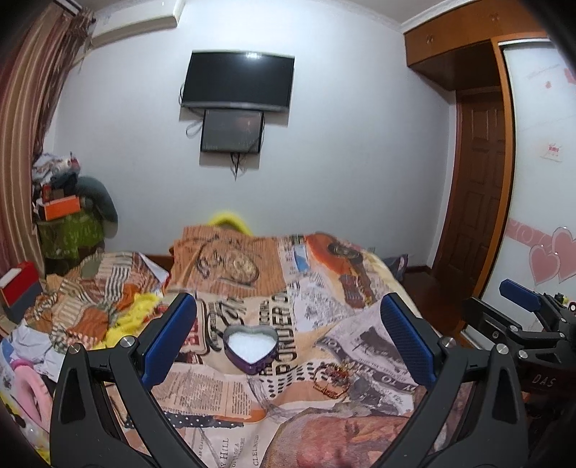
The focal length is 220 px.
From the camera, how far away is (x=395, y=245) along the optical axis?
1.943m

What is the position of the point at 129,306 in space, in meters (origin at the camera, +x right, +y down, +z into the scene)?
(-0.608, 0.284, 0.646)

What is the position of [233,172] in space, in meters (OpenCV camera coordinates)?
(-0.380, -0.411, 1.454)

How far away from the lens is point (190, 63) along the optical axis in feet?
3.523

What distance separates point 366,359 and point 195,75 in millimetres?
1685

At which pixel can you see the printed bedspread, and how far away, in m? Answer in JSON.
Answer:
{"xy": [230, 389], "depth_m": 0.269}

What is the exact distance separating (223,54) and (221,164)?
81.9 centimetres

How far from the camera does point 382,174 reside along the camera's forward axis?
169.3cm

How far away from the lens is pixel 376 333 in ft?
1.330

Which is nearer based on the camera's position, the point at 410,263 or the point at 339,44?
the point at 339,44

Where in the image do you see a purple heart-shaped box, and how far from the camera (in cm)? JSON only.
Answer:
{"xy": [251, 349], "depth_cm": 34.5}

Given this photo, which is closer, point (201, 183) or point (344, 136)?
point (201, 183)

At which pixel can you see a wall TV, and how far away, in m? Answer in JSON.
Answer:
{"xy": [238, 85], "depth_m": 1.204}

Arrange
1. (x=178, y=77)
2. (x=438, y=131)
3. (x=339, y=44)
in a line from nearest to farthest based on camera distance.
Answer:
1. (x=178, y=77)
2. (x=339, y=44)
3. (x=438, y=131)

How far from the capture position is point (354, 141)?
5.117 feet

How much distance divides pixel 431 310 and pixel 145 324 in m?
1.949

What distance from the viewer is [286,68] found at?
1225mm

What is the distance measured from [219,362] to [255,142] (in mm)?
1317

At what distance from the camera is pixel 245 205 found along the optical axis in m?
1.540

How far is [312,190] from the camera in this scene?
1611mm

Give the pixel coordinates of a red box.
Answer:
(18,288)
